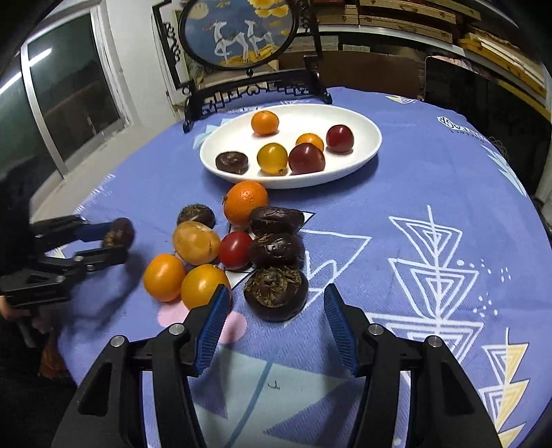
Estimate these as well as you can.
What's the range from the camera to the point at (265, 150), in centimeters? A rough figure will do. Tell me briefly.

The point at (265, 150) has a depth from the camera of 23 centimeters.

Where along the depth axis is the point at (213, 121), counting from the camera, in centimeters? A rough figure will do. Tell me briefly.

The point at (213, 121) is at a depth of 47 centimeters.

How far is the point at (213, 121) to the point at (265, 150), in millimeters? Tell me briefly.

The Euclidean distance from the point at (213, 121) to the point at (265, 150) measures 347 millimeters.

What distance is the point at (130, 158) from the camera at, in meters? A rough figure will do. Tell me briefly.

The point at (130, 158) appears at a camera distance of 0.43 meters.

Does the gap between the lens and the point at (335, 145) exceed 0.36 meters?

no

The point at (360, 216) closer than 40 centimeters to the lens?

yes

